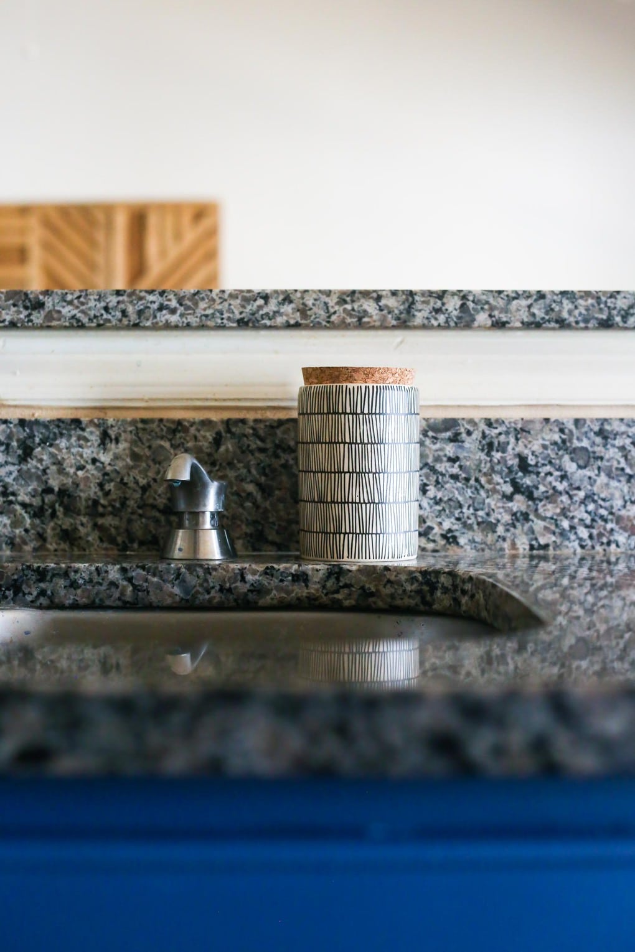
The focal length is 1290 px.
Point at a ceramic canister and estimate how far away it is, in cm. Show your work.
Pixel: (359, 465)
Edge pixels: (357, 368), (359, 560)
Span in pixels = √((359 - 357)² + (560 - 368)²) = 192 px
Physical span ≈ 16.4 cm
Distance = focal length × physical span / span in pixels = 1290 × 16.4 / 192 = 110.2 cm
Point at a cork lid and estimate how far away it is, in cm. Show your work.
Pixel: (357, 375)
Edge pixels: (302, 375), (413, 375)
Span in pixels = 413 - 302 = 111 px
Physical span ≈ 9.5 cm
Distance = focal length × physical span / span in pixels = 1290 × 9.5 / 111 = 110.4 cm
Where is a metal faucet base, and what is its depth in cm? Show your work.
Pixel: (198, 546)
Edge pixels: (163, 546), (232, 546)
Span in pixels = 232 - 163 = 69 px
Physical span ≈ 6.0 cm
Distance = focal length × physical span / span in pixels = 1290 × 6.0 / 69 = 112.2 cm
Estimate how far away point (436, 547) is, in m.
1.198
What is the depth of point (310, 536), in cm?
111.7
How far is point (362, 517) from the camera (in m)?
1.098
